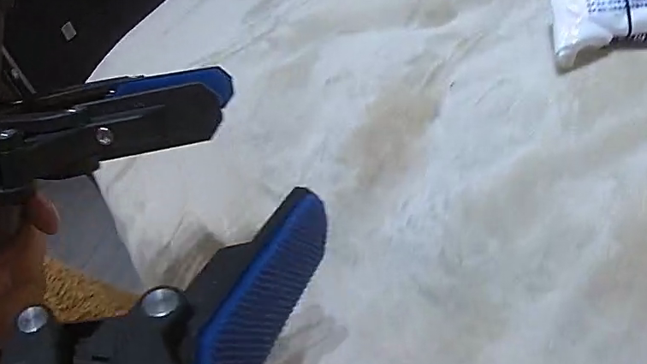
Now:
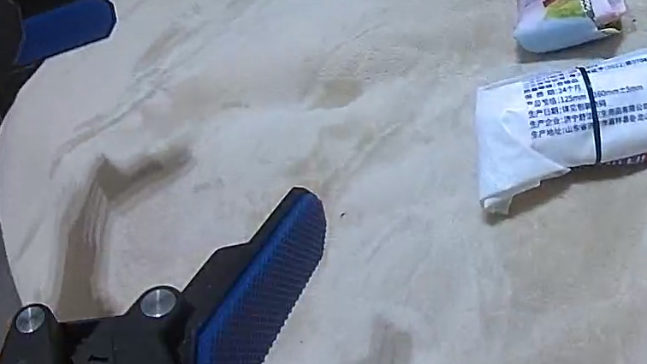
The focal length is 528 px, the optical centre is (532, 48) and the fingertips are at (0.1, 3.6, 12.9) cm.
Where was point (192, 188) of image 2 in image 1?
[325, 81]
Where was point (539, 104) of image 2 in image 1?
out of view
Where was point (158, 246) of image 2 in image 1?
[293, 124]
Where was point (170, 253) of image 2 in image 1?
[309, 124]
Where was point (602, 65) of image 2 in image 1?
out of view
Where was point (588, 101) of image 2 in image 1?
out of view
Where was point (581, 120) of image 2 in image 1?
[618, 3]
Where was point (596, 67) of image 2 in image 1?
out of view
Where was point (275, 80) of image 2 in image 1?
[385, 12]
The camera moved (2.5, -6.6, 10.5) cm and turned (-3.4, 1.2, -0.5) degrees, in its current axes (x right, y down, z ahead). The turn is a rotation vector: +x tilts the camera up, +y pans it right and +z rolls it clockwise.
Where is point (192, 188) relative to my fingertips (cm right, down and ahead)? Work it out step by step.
In image 1: (325, 81)
Lens distortion: too large to triangulate
Depth ≈ 20.9 cm
Right of the camera ≈ -16.4 cm
Down from the camera ≈ 6.7 cm
From the fingertips = (right, down, depth) - fingertips = (-16.4, 6.7, 20.9) - (0.1, 3.6, 12.9) = (-16.5, 3.1, 8.0) cm
Between the fingers? no
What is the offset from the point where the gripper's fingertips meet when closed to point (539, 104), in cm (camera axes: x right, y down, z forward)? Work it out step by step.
In image 1: out of view, so can't triangulate
Depth ≈ 18.0 cm
Right of the camera = (x - centre x) · depth / focal length = (539 - 532) · 18.0 / 528 = 0.2 cm
Down from the camera = (y - centre y) · depth / focal length = (104 - 48) · 18.0 / 528 = 1.9 cm
From the fingertips = (right, down, depth) - fingertips = (0.2, 1.9, 18.0) - (0.1, 3.6, 12.9) = (0.1, -1.7, 5.1) cm
Between the fingers? no
